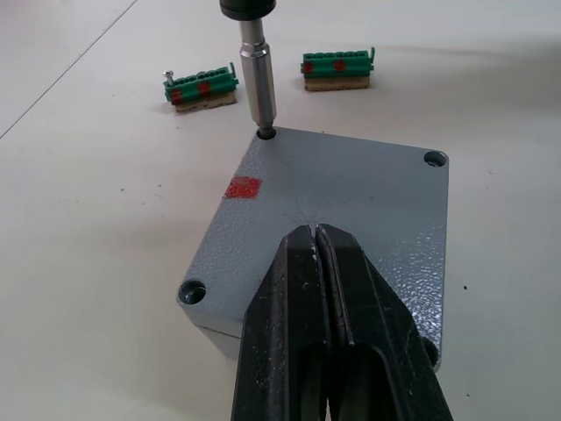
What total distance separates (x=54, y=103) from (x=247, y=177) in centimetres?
19.4

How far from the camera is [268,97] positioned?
11.4 cm

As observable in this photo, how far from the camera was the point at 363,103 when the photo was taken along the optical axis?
0.714ft

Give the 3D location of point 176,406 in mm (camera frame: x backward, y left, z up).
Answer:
(-121, 37, -70)

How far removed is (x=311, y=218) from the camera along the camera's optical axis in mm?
105

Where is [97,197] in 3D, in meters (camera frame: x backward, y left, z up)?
(-0.181, 0.096, 0.006)

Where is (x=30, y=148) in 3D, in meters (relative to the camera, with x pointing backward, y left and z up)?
(-0.207, 0.152, 0.036)

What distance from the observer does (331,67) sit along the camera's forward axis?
0.224 m

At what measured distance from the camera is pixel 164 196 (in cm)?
18.0

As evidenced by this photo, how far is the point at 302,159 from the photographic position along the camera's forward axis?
12.0cm

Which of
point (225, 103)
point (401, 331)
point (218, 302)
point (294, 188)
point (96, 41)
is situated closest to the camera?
point (401, 331)

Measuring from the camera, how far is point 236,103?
223mm

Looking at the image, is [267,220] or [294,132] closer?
[267,220]

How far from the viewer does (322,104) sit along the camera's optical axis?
0.219 metres

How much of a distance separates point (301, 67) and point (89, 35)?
0.619ft

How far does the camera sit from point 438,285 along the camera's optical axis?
0.299ft

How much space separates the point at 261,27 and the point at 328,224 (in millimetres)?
60

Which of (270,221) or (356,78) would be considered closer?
(270,221)

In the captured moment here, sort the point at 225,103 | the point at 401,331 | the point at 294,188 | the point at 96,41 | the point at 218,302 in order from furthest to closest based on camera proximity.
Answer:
the point at 96,41
the point at 225,103
the point at 294,188
the point at 218,302
the point at 401,331

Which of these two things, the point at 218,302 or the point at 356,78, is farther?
the point at 356,78

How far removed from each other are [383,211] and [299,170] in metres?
0.031

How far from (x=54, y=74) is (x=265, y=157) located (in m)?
0.224
